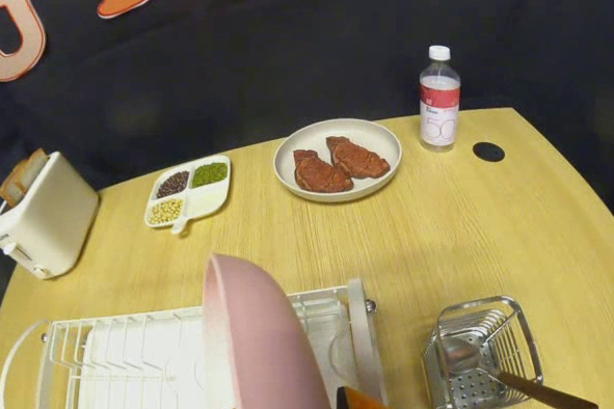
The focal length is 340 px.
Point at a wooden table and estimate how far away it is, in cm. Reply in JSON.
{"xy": [463, 241], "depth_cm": 37.9}
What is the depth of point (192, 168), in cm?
56.2
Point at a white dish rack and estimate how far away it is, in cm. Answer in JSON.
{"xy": [118, 385], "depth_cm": 33.6}
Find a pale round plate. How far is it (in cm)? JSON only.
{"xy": [338, 160], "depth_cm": 49.0}
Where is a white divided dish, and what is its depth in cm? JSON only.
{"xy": [187, 191], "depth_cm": 52.0}
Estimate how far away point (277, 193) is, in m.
0.497
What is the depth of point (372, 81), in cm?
54.5
